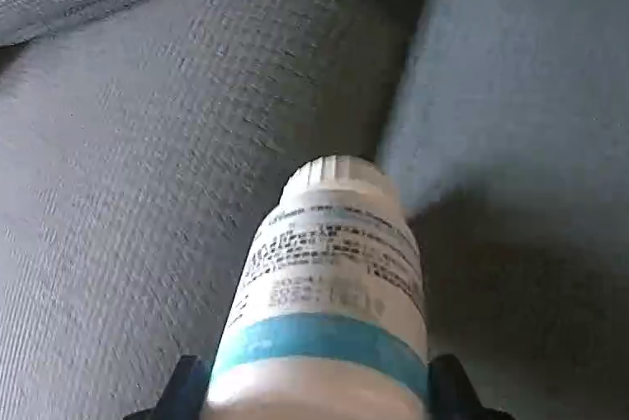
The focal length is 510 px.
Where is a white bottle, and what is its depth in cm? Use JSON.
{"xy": [319, 376], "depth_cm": 9.6}
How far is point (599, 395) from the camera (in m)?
0.131
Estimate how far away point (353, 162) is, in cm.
14.7
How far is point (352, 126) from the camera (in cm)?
21.1
